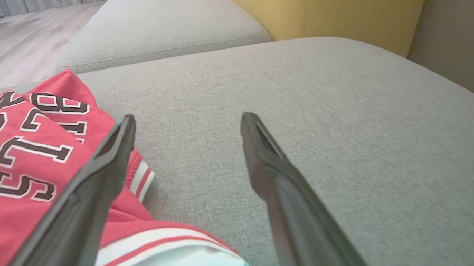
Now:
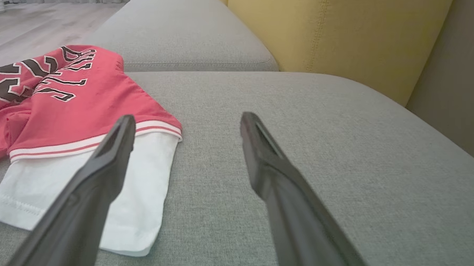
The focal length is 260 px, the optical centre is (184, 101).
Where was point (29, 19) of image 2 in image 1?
[17, 31]
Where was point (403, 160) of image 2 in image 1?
[410, 112]
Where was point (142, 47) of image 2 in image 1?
[128, 40]
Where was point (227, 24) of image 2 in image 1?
[213, 2]
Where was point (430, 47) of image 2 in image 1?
out of view
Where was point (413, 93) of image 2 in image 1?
[413, 42]
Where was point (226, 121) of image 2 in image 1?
[220, 101]
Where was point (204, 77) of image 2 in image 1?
[194, 59]
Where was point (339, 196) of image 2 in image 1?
[346, 159]
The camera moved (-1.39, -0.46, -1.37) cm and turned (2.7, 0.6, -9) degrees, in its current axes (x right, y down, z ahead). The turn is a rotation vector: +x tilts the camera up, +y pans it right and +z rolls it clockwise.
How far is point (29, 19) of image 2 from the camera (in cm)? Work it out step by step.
Match in image 1: (17, 31)
Lens distortion: small
Without the rotation = (17, 31) rotated by (-2.7, -0.6, 9) degrees = (27, 18)
Parallax in x = 27 - 29 = -2 px, too small to triangulate
Depth by eye ~ 263.5 cm
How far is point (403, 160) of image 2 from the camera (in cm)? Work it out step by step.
Match in image 1: (410, 112)
Lens distortion: too large to triangulate
Depth by eye ~ 26.9 cm
